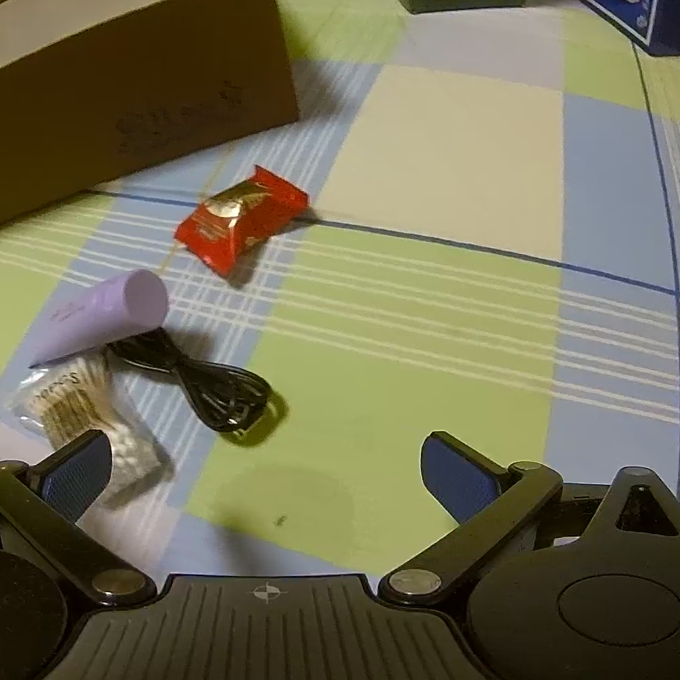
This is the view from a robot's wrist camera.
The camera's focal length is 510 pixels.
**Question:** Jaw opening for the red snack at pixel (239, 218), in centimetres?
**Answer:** 3.7 cm

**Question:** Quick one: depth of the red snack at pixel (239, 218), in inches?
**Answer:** 10.7 in

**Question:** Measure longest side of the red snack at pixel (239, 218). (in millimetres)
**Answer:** 69 mm

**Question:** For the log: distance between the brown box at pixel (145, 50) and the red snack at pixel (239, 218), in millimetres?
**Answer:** 124 mm

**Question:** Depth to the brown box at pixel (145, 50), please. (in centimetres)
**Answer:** 27.3 cm

